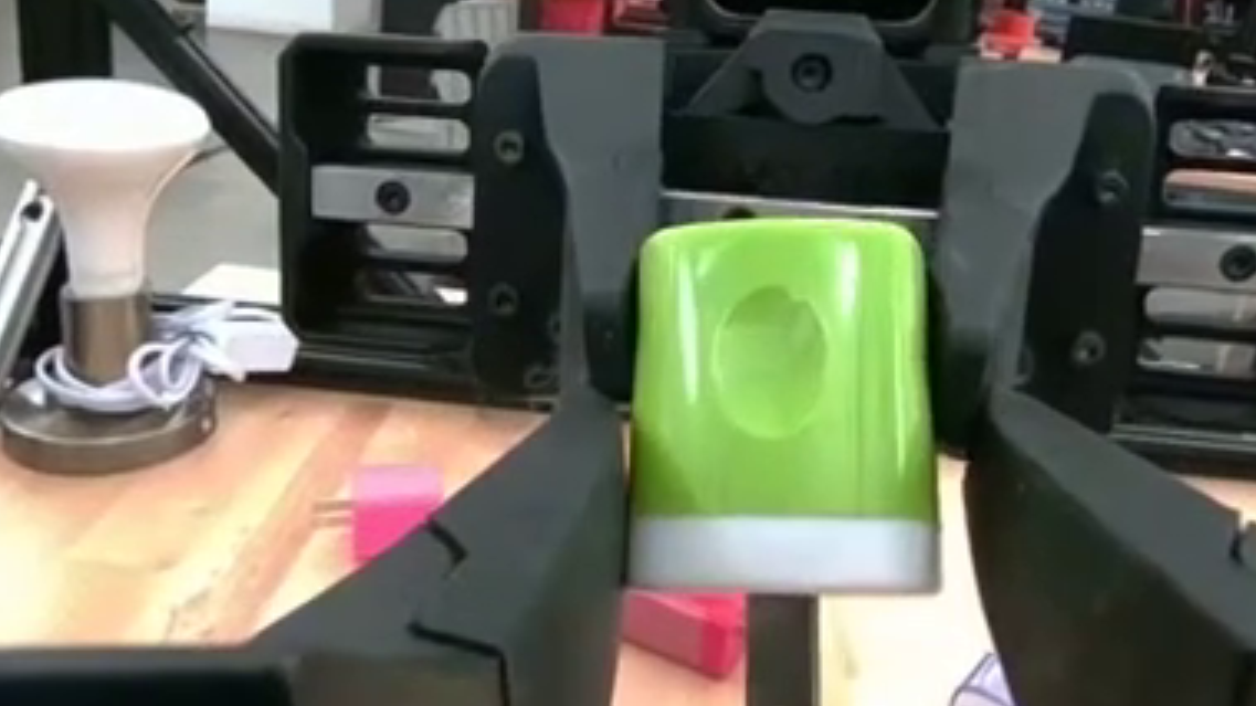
(1) With x increasing rightward in the image, would sorting the list [the pink plug-in charger block @ (399, 492), the pink charger cube @ (687, 628)] by ascending x leave it unchanged?
Solution: yes
(2) If the only one of the pink charger cube @ (687, 628) and the green block @ (783, 412) left unmoved is the one nearest the lens, is the pink charger cube @ (687, 628) left unmoved?
Solution: no
(3) To guard the pink plug-in charger block @ (399, 492) against a sideways collision with the green block @ (783, 412), on which side of the pink plug-in charger block @ (399, 492) should a bumper go, left or right?
Solution: right
(4) Under the convention that brightness falls off with distance from the lens in a depth image, which object shows up more brightly, the green block @ (783, 412) or the pink plug-in charger block @ (399, 492)?
Solution: the green block
